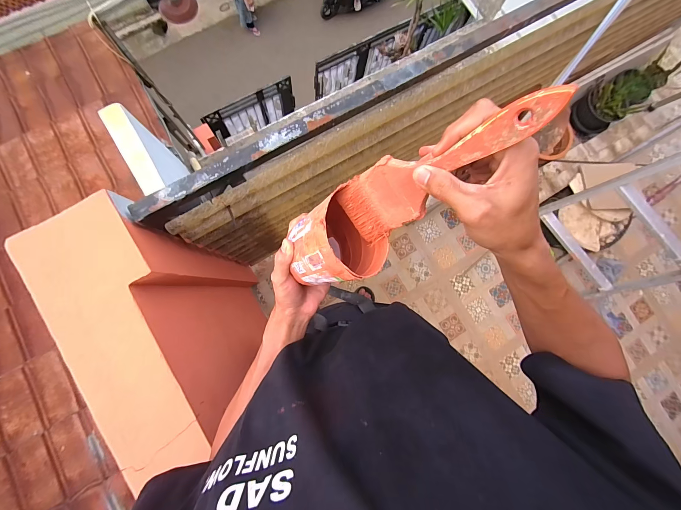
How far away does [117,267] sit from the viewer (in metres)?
0.50

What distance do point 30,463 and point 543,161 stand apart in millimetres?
3115

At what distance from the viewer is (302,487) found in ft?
0.67

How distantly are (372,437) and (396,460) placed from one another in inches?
1.00

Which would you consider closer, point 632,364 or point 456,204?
point 456,204

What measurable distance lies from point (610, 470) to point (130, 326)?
0.62 m

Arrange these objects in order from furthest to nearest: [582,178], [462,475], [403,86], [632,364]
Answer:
1. [632,364]
2. [582,178]
3. [403,86]
4. [462,475]

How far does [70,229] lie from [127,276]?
5.22 inches

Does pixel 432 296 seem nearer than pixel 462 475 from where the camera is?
No

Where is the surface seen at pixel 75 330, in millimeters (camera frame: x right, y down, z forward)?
(-444, 126, 479)

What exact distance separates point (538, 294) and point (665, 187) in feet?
7.53

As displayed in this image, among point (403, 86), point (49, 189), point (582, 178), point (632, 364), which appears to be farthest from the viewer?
point (49, 189)

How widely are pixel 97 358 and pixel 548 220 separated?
1.69 metres

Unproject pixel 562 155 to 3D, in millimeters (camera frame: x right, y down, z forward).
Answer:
(1167, -521, 1502)

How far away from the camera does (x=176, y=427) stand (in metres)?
0.48

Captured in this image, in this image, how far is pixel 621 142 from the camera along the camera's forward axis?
1502mm

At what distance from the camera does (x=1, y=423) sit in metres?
1.54

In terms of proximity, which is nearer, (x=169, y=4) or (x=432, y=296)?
(x=432, y=296)

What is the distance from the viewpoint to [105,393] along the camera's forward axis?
47.2cm

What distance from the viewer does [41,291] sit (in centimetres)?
48.6

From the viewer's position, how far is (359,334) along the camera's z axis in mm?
374

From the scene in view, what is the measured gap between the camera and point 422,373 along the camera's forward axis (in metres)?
0.29

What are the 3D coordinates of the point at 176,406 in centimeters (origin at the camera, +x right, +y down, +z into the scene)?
(-27.6, 25.5, 48.2)
